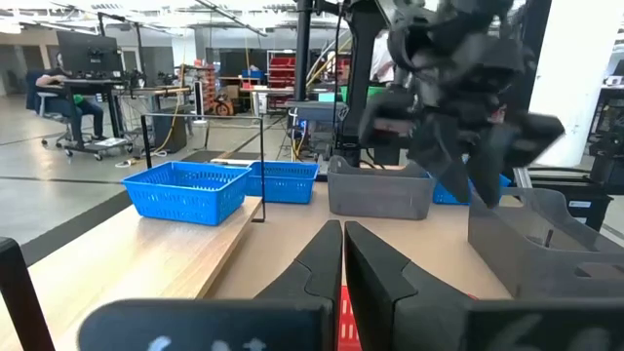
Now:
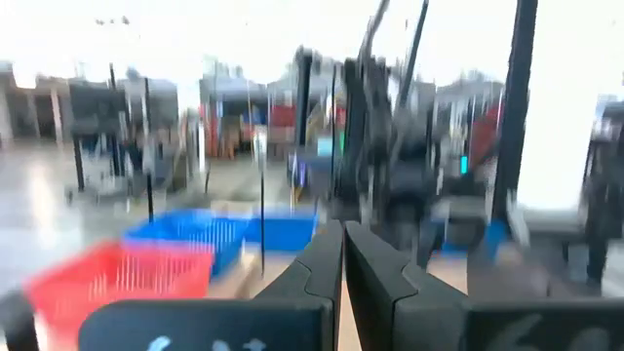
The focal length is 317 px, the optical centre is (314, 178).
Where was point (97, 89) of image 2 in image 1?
[85, 34]
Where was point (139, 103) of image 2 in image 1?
[132, 53]
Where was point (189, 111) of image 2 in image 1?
[185, 62]
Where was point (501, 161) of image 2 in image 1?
[509, 113]
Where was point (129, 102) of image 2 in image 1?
[121, 52]
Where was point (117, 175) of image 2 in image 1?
[115, 129]
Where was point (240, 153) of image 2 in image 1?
[239, 110]
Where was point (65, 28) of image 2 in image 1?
out of view
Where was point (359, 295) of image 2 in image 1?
on the gripper
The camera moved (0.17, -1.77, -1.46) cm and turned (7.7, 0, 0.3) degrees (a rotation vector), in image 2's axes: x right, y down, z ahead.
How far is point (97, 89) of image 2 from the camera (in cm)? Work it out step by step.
Same point in image 1: (85, 34)
Lens distortion: small
Corrected for the turn = (85, 34) rotated by (-7.7, 0, -0.3) degrees = (96, 84)
Disparity in y = 84 - 89 = -5 px, too small to triangulate
Estimated depth: about 307.9 cm
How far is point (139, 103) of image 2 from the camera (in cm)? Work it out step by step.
Same point in image 1: (132, 53)
Lens distortion: small
Corrected for the turn = (132, 53) rotated by (-7.7, 0, -0.3) degrees = (139, 101)
Disparity in y = 101 - 103 = -2 px, too small to triangulate
Estimated depth: about 316.7 cm
